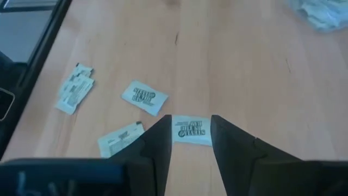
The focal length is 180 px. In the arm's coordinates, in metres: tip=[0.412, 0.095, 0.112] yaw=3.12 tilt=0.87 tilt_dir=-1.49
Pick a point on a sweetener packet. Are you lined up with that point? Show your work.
Sweetener packet: pixel (190, 129)
Where the gripper would land if lowered straight down: (192, 160)
Gap right in the picture ≈ -0.001 m
Gap up in the picture ≈ 0.038 m
Picture right, in the arm's axes = (cos(yaw), sin(yaw)) = (cos(3.12), sin(3.12)) = (-1.000, 0.022)
Picture up, in the arm's axes = (-sin(yaw), cos(yaw)) = (-0.022, -1.000)
Move = gap right × picture right + gap up × picture up = -0.001 × (-1.000, 0.022) + 0.038 × (-0.022, -1.000) = (0.000, -0.038) m
New position = tip + move = (0.412, 0.095) + (0.000, -0.038) = (0.412, 0.057) m
Distance to move = √(0.000² + (-0.038)²) = 0.038 m
Lined up (within 0.02 m)? 0.038 ≥ 0.02, so no
